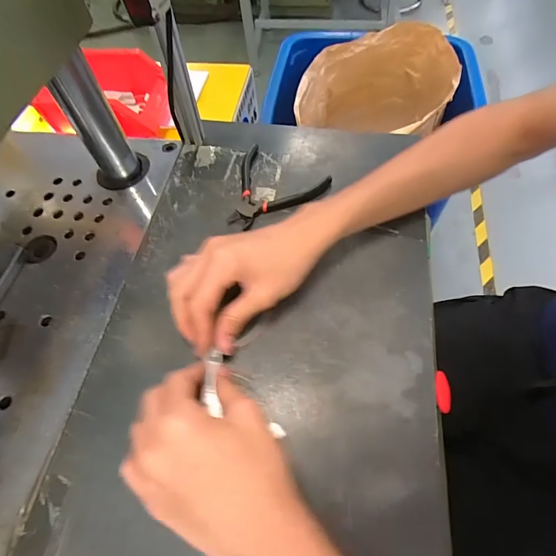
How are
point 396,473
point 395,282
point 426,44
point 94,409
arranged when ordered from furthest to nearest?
point 426,44, point 395,282, point 94,409, point 396,473

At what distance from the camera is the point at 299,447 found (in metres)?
0.295

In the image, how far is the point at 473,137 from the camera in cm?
34.8

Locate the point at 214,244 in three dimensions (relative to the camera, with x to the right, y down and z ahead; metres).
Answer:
(-0.051, -0.028, 0.308)

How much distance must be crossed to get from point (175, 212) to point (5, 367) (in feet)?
0.694

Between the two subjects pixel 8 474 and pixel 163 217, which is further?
pixel 163 217

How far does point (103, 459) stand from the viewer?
30.1 centimetres

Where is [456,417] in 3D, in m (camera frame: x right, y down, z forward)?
(0.198, 0.153, 0.412)

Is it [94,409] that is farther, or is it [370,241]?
[370,241]

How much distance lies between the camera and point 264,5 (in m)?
2.236

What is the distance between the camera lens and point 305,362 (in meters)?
0.331

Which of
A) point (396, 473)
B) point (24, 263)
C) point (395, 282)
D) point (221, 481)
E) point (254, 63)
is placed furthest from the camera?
point (254, 63)

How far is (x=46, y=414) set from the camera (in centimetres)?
32.4

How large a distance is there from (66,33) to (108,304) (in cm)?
23.7

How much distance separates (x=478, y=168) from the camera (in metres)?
0.366

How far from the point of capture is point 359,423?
0.302 metres

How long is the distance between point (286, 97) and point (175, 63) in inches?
28.37

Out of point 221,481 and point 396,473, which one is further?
point 396,473

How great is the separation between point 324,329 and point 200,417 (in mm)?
144

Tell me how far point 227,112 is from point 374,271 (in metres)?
0.489

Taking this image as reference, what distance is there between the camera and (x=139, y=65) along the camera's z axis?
1.859ft

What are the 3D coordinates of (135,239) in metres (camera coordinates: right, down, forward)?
(-0.150, -0.042, 0.404)

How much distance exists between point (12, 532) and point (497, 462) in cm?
42.8
